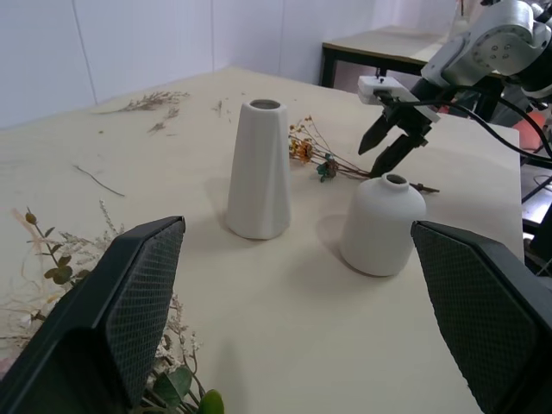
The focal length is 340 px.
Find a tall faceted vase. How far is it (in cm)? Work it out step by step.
Pixel: (260, 209)
Edge pixels: (258, 100), (258, 238)
Size in pixels = 238 − 100 = 138 px
Real size ≈ 14.3 cm
Depth = focal length × real size / size in pixels = 340 × 14.3 / 138 = 35.2 cm
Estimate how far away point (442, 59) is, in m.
0.413
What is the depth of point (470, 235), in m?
0.082
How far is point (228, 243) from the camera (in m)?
0.375
